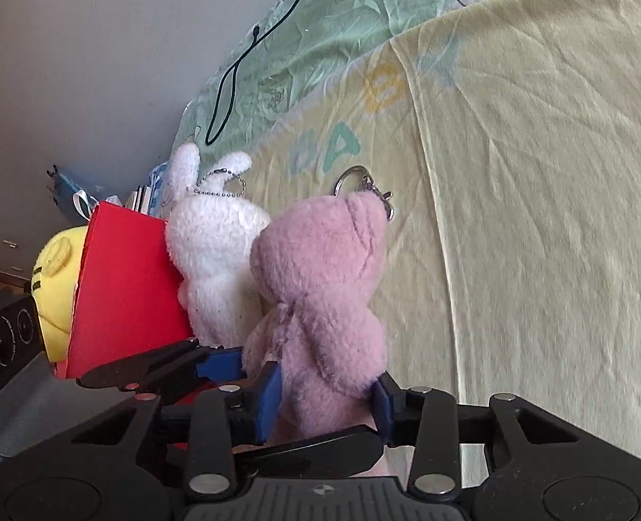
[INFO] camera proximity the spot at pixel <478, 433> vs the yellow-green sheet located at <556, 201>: spot at pixel <478, 433>
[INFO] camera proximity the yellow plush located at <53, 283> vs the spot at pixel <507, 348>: spot at pixel <507, 348>
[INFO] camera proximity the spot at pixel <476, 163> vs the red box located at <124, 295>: spot at pixel <476, 163>
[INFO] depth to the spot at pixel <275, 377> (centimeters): 12
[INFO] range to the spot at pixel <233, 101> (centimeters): 47
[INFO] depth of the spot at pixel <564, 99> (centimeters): 13
